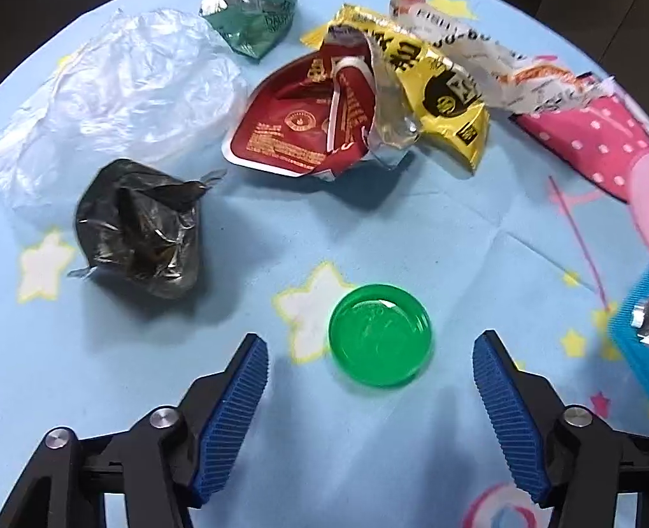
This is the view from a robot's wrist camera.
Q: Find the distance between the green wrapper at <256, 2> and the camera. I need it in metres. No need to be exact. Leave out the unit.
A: 0.20
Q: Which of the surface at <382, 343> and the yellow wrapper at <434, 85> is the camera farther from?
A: yellow wrapper at <434, 85>
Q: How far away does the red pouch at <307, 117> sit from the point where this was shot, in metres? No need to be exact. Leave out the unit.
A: 0.18
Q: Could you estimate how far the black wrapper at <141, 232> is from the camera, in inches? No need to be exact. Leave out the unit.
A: 5
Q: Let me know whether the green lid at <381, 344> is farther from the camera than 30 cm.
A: nope
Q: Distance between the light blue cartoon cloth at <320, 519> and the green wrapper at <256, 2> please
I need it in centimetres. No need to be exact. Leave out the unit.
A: 26
